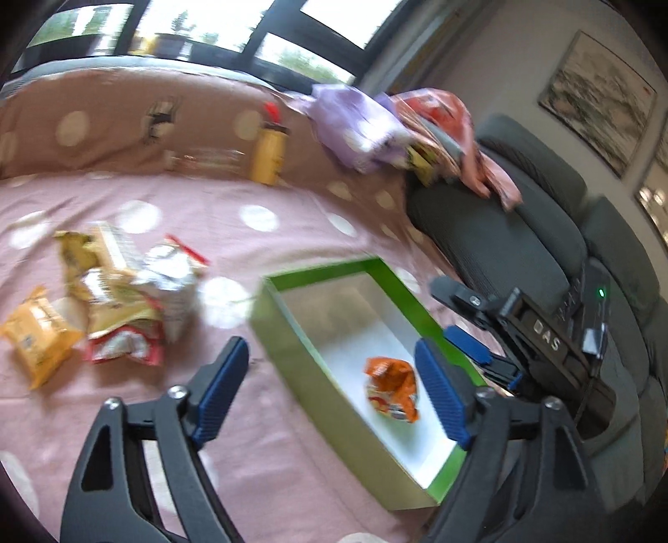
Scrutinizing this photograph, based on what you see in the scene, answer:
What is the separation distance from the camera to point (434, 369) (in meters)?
0.091

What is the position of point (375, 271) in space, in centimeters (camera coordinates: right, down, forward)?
(6.0, -0.4, 38.3)

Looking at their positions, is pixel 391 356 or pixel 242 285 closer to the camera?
pixel 242 285

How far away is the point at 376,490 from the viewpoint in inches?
6.95

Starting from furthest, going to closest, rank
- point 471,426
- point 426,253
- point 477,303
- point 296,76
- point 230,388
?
point 296,76, point 426,253, point 477,303, point 230,388, point 471,426

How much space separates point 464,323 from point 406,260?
21.4 centimetres

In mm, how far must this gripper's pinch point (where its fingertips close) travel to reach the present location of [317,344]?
174

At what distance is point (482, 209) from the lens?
0.752 m

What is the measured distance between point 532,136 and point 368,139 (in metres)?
0.847

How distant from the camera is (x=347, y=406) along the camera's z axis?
0.602 ft

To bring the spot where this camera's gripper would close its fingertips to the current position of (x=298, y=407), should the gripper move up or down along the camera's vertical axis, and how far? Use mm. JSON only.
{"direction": "down", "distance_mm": 98}

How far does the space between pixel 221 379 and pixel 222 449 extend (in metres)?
0.148

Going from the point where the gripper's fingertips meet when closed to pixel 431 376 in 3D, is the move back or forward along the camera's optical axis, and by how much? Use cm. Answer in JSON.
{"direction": "back", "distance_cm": 3.7}

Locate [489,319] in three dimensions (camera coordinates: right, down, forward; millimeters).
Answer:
(88, 26, 126)

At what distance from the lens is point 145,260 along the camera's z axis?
220 mm

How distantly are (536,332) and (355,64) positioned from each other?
1.496m

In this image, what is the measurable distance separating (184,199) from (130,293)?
8.48 inches

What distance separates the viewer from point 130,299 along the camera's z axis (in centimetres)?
18.3

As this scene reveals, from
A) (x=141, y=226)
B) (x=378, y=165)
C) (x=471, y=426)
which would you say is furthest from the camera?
(x=378, y=165)

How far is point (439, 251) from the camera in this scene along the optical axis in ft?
2.621

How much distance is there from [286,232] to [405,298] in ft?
0.724

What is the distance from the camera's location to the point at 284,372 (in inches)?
9.42

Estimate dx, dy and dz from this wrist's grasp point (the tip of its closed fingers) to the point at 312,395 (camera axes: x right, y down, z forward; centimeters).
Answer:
(-2.0, 7.5, 8.3)

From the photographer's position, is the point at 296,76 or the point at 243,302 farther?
the point at 296,76

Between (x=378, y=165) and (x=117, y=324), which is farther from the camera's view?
(x=378, y=165)

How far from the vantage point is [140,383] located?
161 mm

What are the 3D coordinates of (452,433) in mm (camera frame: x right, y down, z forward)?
(40, 55, 69)
